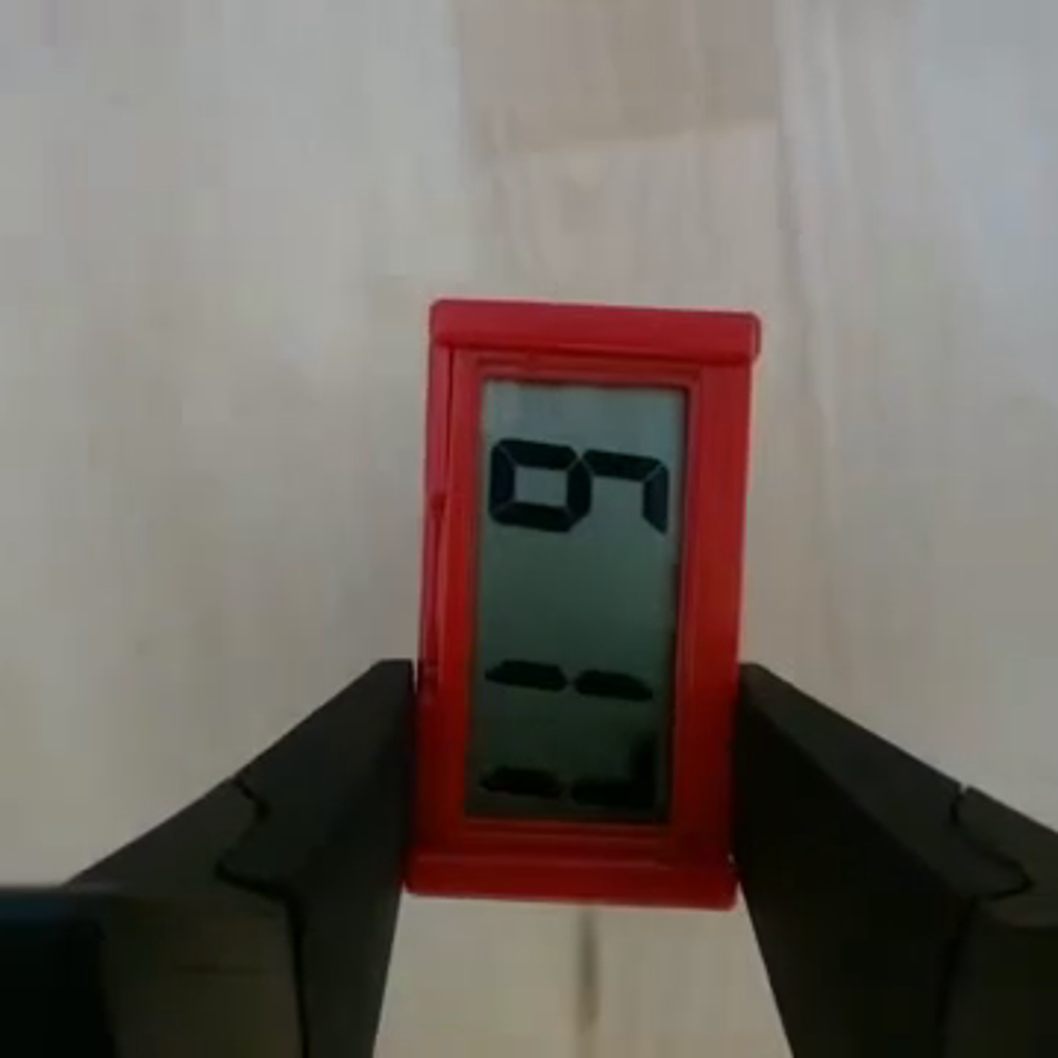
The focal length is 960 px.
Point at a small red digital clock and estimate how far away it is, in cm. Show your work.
Position in the image: (586, 398)
Opposite edges: (569, 897), (595, 307)
Size in the image = √((595 − 569)² + (897 − 307)²) = 591 px
True size ≈ 6.0 cm
Depth = focal length × true size / size in the image = 960 × 6.0 / 591 = 9.7 cm
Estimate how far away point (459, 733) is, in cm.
9.8
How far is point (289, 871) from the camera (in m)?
0.061
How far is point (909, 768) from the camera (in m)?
0.079
